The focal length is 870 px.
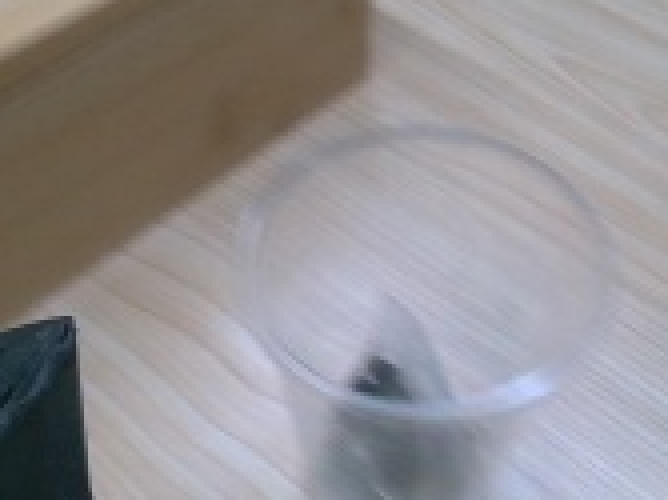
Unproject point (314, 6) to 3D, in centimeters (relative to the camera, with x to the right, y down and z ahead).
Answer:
(-0.7, -8.1, 29.5)

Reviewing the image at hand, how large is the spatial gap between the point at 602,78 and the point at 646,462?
165mm

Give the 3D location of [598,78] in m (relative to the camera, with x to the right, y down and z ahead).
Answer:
(0.103, -0.066, 0.343)

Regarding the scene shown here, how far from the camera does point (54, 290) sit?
273 mm

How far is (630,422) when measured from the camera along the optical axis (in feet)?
0.803

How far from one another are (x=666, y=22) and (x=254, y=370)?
23.4 centimetres

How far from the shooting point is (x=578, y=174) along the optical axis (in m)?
0.310

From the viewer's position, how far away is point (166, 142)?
277 mm

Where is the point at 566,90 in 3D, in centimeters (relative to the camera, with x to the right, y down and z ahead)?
(8.9, -6.1, 33.8)

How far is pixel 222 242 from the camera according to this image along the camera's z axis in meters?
0.288

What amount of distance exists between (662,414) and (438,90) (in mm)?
151

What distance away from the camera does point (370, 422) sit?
16.5 centimetres

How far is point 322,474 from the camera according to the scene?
0.216 m

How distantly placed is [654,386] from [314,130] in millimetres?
149

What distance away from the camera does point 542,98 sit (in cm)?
33.6

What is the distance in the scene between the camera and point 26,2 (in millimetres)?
227
